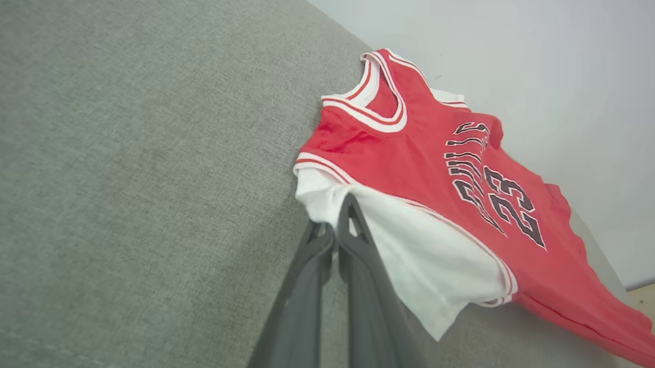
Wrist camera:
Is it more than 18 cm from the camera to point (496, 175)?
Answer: yes
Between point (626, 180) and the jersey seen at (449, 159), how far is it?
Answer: approx. 84.3 cm
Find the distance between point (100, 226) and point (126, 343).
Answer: approx. 5.2 cm
